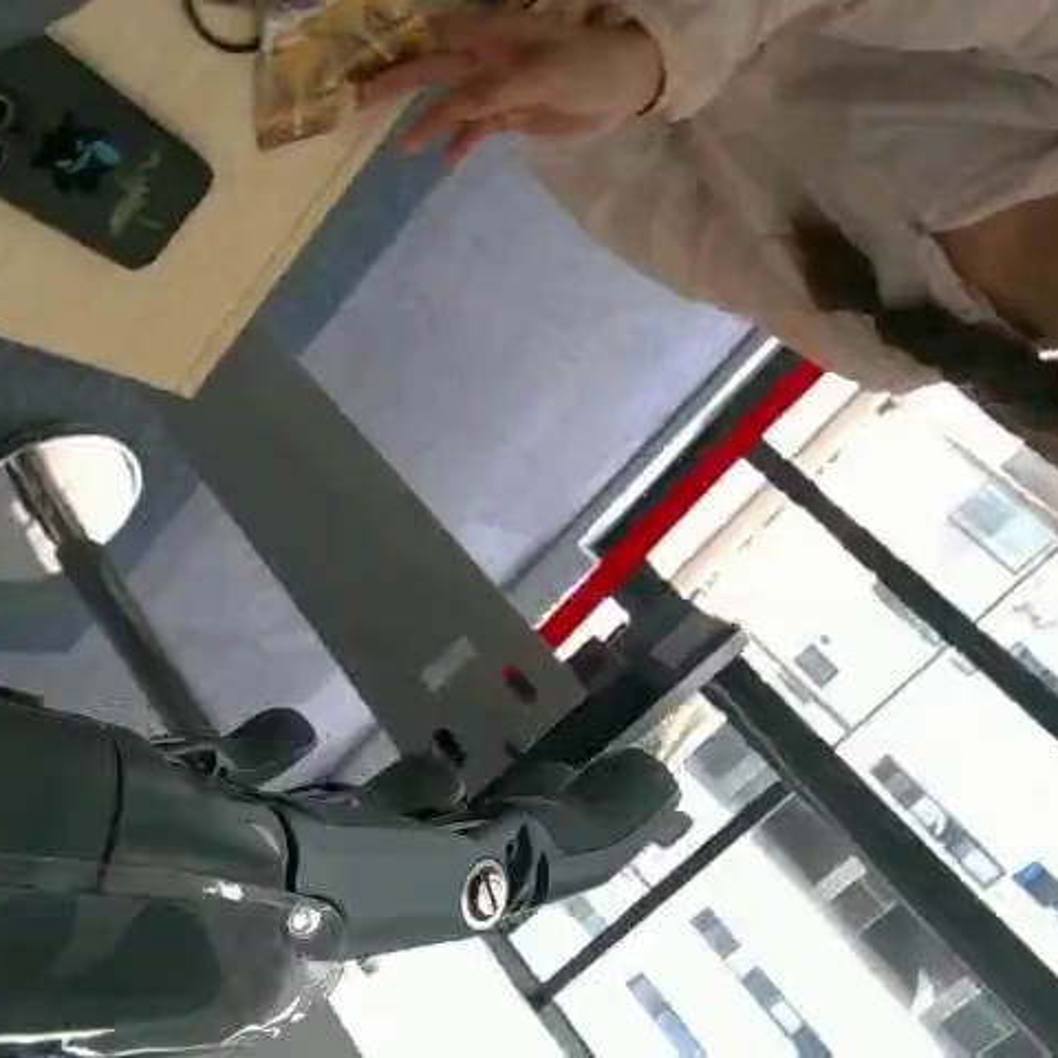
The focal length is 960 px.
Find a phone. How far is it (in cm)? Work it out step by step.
Location: (20, 120)
Edges: (15, 203), (103, 82)
Size in the image = sqrt((103 - 15)^2 + (203 - 82)^2) = 150 px
Real size ≈ 7.2 cm
Distance = focal length * real size / size in the image = 960 * 7.2 / 150 = 46.1 cm
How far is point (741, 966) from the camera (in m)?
3.103
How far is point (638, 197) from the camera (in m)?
0.837
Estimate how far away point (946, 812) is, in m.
2.934
